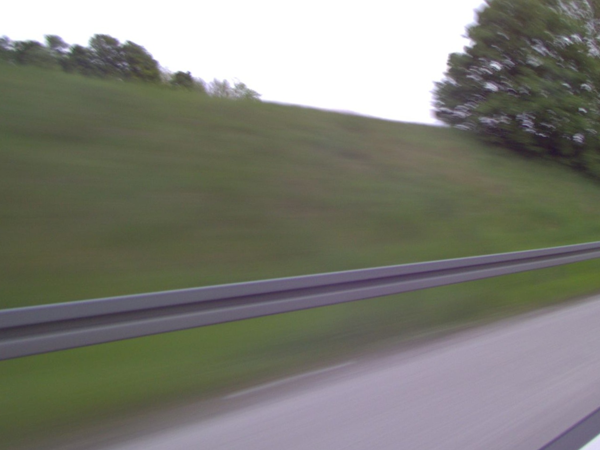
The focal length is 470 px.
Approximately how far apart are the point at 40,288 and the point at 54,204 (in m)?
2.08

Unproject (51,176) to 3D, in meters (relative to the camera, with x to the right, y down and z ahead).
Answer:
(-4.12, -0.79, 8.33)

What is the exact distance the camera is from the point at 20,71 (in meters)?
12.7

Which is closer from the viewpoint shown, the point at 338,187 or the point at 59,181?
the point at 59,181

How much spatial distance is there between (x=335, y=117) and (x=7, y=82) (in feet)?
33.2

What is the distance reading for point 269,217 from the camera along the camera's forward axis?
9597 mm

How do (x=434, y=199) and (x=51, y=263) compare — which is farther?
(x=434, y=199)

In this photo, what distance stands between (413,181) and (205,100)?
686 cm

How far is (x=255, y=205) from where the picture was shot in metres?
9.62

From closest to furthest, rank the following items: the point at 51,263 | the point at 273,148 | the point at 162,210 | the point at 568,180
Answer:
the point at 51,263, the point at 162,210, the point at 273,148, the point at 568,180

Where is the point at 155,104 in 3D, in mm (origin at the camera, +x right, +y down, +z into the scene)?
(-3917, -3213, 13249)

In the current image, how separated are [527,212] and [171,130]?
37.0ft

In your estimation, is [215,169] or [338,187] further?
[338,187]

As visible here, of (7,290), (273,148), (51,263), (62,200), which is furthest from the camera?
(273,148)

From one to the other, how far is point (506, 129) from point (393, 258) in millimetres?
19130

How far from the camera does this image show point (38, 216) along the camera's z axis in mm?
7577

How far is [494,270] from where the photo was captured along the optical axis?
630cm

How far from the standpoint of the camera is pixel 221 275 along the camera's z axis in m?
7.73

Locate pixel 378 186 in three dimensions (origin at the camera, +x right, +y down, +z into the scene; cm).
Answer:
(214, -100, 1259)

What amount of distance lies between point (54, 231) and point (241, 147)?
555 cm

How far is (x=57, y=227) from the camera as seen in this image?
7.28 m

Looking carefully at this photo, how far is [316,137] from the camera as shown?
48.1 ft

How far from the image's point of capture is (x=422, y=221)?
11546mm
